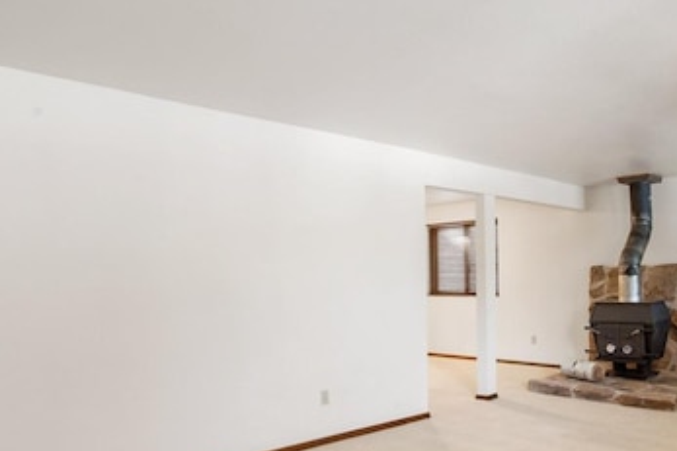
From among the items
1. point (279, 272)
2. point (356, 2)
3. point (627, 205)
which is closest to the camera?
point (356, 2)

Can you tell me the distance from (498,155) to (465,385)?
2557 millimetres

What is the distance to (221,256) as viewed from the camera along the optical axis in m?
3.94

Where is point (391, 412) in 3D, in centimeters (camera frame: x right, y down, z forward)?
(43, 152, 475)

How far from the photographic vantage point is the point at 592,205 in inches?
278

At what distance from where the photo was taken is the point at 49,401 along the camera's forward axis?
3.25 metres

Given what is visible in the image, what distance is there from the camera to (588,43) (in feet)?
9.16

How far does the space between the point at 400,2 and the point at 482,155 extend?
3.01 meters

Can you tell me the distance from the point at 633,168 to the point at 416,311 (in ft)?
9.16

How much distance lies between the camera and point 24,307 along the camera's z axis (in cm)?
323

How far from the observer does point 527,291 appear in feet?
25.2

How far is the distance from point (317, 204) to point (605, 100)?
2048mm

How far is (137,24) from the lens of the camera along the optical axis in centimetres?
276

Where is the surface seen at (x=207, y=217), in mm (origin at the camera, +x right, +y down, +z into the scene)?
(-796, -34, 3910)

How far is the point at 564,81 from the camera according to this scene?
10.9ft

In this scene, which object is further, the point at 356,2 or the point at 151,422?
the point at 151,422

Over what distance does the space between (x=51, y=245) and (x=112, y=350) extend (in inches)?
25.3

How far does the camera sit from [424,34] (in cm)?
275

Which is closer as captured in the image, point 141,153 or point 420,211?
point 141,153

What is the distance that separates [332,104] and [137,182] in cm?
123

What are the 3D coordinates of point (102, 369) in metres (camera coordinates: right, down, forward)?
(-1.28, 0.80, 3.42)

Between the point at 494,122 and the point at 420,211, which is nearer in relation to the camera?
the point at 494,122

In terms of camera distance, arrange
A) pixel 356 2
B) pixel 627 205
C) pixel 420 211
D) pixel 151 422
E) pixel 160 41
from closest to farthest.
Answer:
pixel 356 2, pixel 160 41, pixel 151 422, pixel 420 211, pixel 627 205
